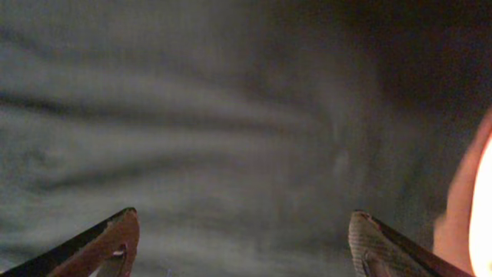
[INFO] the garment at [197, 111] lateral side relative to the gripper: left
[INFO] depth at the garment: 16.1 cm
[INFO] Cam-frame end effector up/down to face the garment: up
